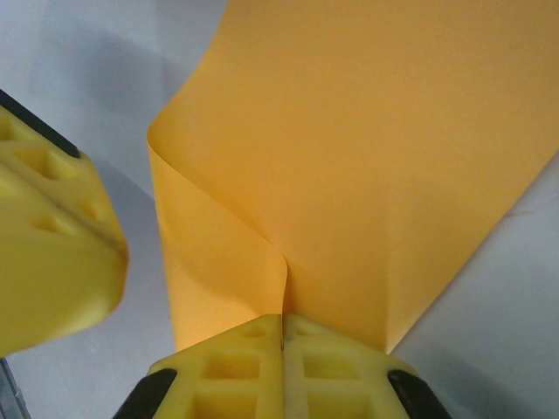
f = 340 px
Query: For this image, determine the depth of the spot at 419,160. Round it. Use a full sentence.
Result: The spot at 419,160 appears at a camera distance of 7 cm.
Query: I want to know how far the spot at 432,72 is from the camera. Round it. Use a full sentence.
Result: From the look of it, the spot at 432,72 is 7 cm from the camera.
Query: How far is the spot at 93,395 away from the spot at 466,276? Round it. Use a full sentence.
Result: As the crow flies, the spot at 93,395 to the spot at 466,276 is 17 cm.
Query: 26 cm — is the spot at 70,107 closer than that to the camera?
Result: yes
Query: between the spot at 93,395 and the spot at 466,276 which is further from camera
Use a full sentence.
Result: For the spot at 93,395 versus the spot at 466,276, the deeper object is the spot at 93,395.
